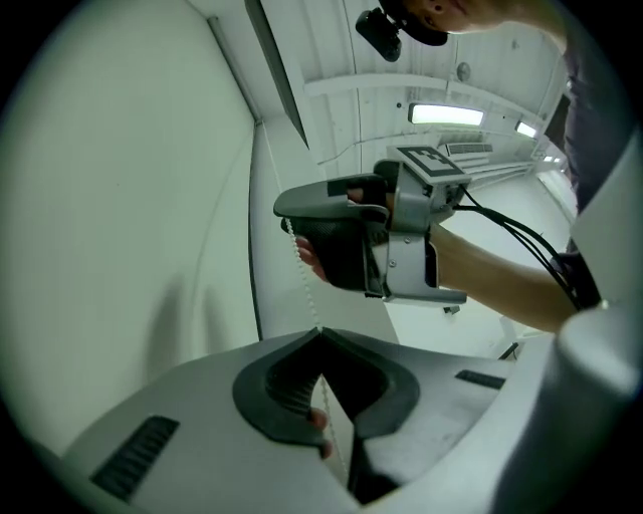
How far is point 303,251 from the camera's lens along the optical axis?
0.15m

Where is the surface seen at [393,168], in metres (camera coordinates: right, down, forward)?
(0.068, -0.084, 0.124)

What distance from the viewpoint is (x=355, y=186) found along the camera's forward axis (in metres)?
0.14

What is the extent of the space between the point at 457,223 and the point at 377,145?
1821 millimetres

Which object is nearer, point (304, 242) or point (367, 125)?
point (304, 242)

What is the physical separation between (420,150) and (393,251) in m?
0.12

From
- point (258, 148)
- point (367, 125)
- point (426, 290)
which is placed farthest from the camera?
point (367, 125)

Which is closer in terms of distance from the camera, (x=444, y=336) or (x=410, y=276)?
(x=410, y=276)

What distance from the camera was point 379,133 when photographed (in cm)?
142.2

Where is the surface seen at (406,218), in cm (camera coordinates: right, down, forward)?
(6.7, -3.0, 10.9)

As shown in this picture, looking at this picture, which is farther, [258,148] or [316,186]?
[258,148]

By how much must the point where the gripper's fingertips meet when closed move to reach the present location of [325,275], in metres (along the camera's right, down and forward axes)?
(-0.004, -0.034, 0.043)

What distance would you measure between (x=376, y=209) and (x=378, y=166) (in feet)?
0.17

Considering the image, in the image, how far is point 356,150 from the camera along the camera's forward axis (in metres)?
1.57

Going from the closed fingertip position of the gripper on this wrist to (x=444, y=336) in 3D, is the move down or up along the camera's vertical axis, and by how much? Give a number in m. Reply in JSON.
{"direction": "down", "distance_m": 0.915}

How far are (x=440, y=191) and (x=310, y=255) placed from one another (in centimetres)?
13.9

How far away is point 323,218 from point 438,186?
0.10 m

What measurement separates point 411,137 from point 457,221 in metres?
1.55

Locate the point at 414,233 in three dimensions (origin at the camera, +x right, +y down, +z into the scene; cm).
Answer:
(7.5, -1.9, 11.1)

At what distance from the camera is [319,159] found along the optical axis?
1565 mm

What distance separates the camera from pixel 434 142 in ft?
5.24

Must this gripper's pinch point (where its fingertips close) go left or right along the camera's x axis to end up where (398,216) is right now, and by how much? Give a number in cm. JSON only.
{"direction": "right", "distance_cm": 5.2}

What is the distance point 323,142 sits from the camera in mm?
1394

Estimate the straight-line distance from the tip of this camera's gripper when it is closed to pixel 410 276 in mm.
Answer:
69

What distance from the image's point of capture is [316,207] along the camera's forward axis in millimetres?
134

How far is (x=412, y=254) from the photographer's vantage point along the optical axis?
0.11m

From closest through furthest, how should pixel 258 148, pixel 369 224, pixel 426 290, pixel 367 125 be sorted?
pixel 426 290 < pixel 369 224 < pixel 258 148 < pixel 367 125
